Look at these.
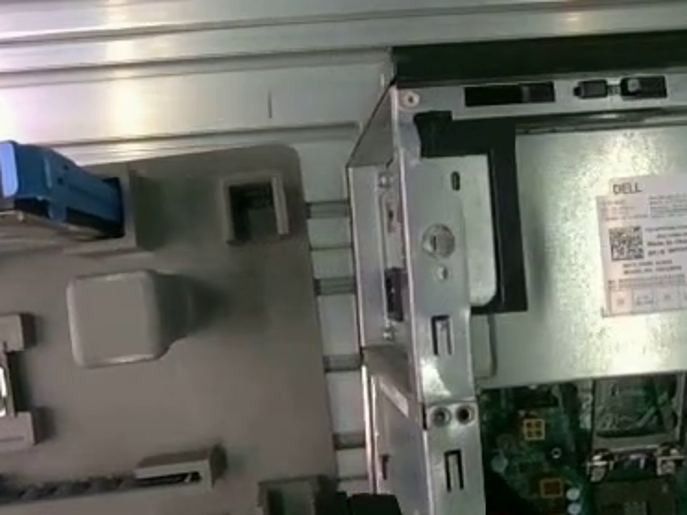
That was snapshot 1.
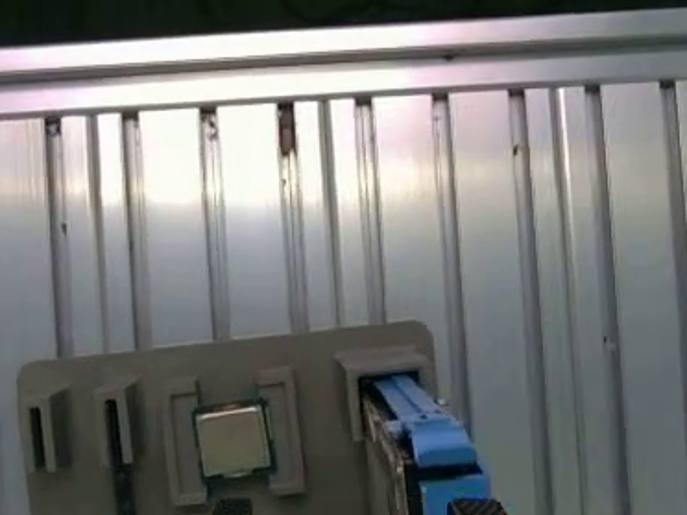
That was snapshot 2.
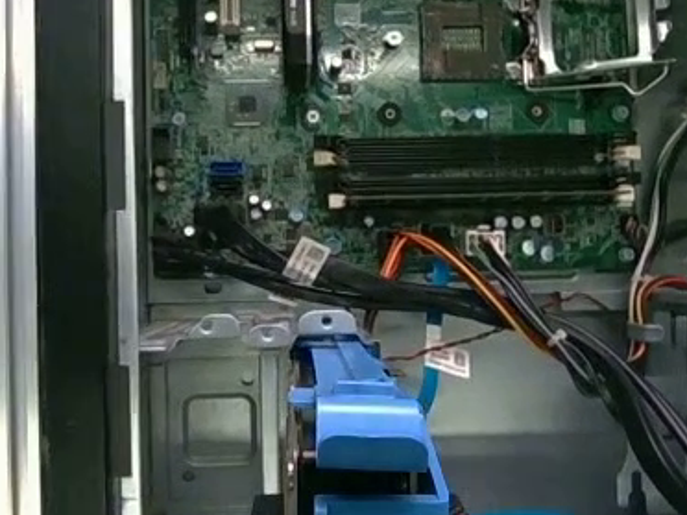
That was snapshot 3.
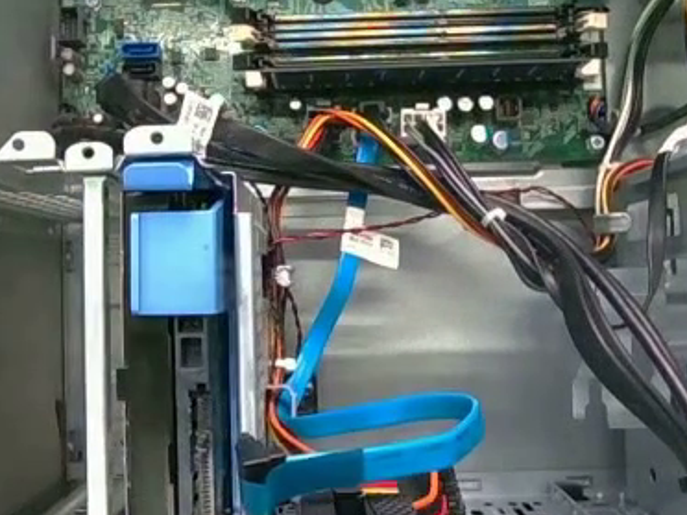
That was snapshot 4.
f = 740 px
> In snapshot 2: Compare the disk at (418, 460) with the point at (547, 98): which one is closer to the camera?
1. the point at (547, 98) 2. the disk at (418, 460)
2.
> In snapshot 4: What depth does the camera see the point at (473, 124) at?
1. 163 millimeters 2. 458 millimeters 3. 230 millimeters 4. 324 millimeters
4.
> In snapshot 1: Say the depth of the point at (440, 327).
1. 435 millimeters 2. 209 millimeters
2.
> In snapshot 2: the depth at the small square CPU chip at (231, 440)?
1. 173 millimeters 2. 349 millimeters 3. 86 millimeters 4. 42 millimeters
2.
